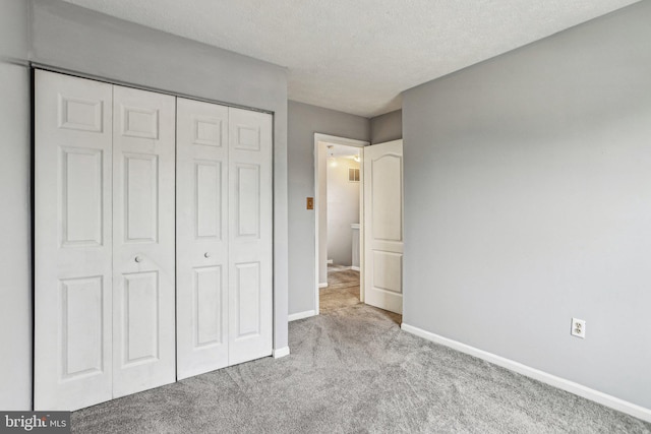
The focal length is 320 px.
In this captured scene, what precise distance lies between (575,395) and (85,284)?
3270 millimetres

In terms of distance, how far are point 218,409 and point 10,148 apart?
1.83 m

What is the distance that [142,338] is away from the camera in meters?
2.17

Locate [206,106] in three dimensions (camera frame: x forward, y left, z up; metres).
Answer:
(2.43, 0.91, 0.85)

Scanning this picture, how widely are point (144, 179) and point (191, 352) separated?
1.30m

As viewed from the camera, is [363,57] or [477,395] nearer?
[477,395]

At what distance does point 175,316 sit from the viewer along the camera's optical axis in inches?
90.4

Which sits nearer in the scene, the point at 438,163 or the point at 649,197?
the point at 649,197

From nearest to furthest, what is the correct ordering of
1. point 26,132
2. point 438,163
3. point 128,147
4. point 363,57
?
point 26,132 → point 128,147 → point 363,57 → point 438,163

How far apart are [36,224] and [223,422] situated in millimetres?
1584

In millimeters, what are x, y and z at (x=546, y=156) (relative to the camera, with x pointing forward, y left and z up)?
(2307, -1604, 443)

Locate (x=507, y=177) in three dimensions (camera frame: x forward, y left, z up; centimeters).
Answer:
(253, -145, 32)

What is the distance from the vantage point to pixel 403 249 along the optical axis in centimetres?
345

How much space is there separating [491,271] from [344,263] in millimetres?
4786

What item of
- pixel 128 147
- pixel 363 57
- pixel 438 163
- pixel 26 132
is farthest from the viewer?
pixel 438 163

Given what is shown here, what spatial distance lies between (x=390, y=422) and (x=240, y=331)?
4.31 ft

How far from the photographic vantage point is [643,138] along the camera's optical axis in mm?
1896

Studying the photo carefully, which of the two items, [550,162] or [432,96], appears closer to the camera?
[550,162]

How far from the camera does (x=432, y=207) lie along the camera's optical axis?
3.10 metres

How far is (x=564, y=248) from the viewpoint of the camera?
2230 millimetres

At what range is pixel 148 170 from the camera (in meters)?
2.19

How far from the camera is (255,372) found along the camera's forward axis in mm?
2445

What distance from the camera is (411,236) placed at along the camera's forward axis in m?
3.31
